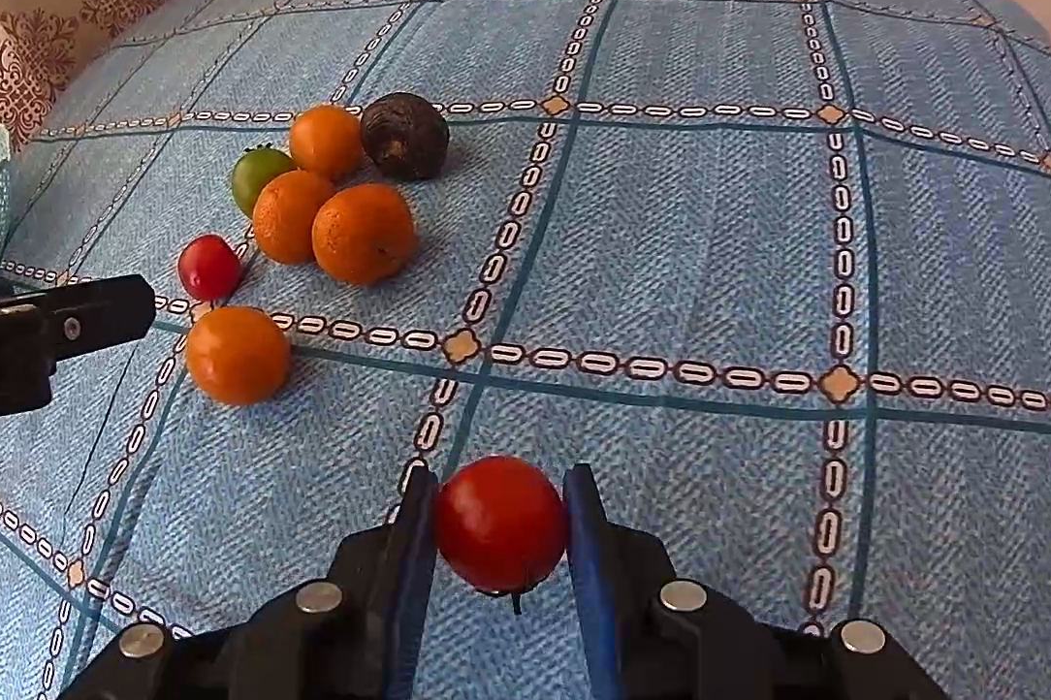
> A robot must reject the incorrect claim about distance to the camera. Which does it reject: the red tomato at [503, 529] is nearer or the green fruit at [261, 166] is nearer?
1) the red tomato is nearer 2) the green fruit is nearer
2
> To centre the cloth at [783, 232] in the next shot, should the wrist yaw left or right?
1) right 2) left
1
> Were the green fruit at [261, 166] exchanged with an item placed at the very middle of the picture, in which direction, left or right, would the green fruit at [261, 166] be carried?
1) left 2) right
2
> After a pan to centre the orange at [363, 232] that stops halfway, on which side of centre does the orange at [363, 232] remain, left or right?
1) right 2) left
2
